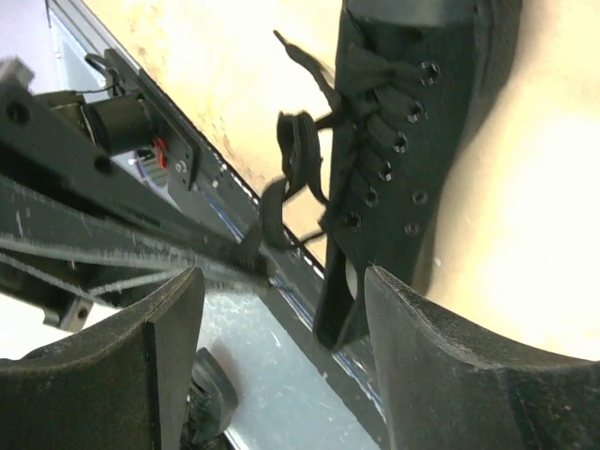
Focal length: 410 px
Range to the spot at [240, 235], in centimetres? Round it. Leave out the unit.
43
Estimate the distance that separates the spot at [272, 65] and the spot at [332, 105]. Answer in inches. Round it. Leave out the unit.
4
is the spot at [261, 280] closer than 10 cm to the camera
no
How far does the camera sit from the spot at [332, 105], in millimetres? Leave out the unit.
227
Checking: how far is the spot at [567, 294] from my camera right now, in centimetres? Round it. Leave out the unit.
21
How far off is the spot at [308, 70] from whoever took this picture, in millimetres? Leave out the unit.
281
